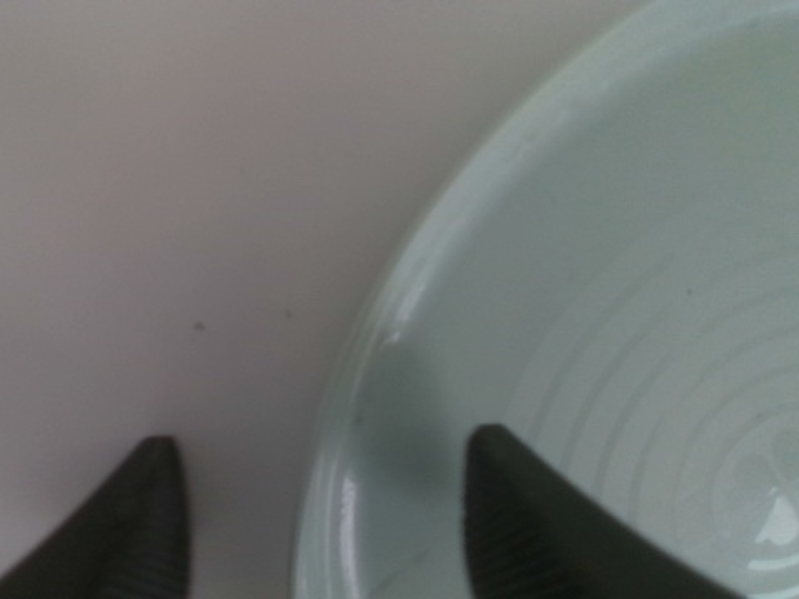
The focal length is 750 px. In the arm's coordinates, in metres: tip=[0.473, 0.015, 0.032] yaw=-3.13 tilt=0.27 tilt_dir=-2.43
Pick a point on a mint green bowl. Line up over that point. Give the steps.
Mint green bowl: at (640, 300)
Spot straight below the gripper: (326, 488)
Error right in the image: about 0.055 m
Error up in the image: about 0.027 m
Image right, in the arm's axes = (cos(yaw), sin(yaw)) = (cos(-3.13), sin(-3.13)) = (-1.000, -0.012)
Image up, in the arm's axes = (-sin(yaw), cos(yaw)) = (0.012, -1.000)
Move = error right * image right + error up * image up = 0.055 * (-1.000, -0.012) + 0.027 * (0.012, -1.000) = (-0.055, -0.028) m
New position = tip + move = (0.473, 0.015) + (-0.055, -0.028) = (0.418, -0.013) m
Length of the move = sqrt((-0.055)^2 + (-0.028)^2) = 0.062 m
Lined up to begin with (within 0.02 m)? 0.062 >= 0.02, so no
